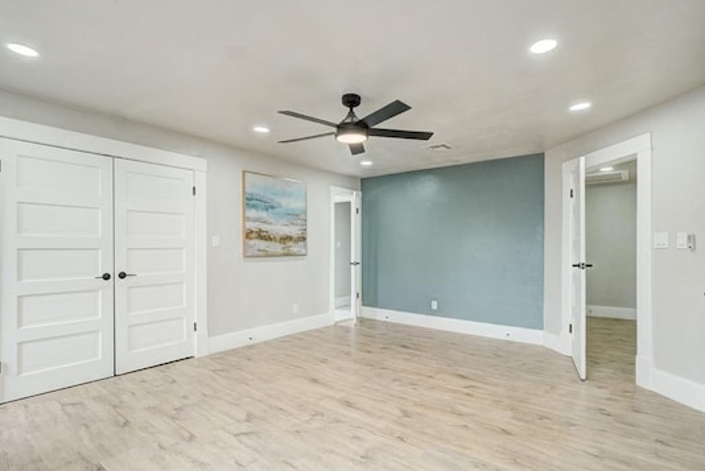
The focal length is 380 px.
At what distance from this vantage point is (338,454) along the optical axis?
2.27 m

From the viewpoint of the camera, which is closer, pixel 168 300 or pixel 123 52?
pixel 123 52

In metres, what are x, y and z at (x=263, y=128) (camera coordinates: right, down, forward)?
(-0.94, -1.12, 4.04)

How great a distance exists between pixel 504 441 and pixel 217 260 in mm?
3587

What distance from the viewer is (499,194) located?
5360 mm

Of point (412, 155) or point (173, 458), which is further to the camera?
point (412, 155)

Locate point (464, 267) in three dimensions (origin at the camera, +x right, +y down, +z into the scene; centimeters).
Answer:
(167, 48, 565)

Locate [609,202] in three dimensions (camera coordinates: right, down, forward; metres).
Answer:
(4.64, -0.58, 6.89)

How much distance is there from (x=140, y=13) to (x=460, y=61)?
192 centimetres

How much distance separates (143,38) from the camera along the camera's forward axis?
2.32 meters

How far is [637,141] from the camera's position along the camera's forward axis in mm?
3511

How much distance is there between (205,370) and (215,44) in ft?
10.1

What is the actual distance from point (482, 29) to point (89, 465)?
3400 millimetres

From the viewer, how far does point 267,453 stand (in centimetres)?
228

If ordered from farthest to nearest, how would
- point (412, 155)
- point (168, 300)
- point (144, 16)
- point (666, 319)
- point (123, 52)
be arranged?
point (412, 155) > point (168, 300) > point (666, 319) > point (123, 52) > point (144, 16)

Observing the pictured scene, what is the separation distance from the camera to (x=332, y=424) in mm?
2669

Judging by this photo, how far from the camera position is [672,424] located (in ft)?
8.78

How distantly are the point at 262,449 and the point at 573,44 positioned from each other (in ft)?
10.4

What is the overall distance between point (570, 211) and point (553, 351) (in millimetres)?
1714

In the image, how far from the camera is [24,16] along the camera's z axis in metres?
2.09

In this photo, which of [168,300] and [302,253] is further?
[302,253]

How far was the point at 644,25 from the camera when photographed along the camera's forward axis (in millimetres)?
2166

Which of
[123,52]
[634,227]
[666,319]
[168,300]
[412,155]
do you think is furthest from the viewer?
[634,227]
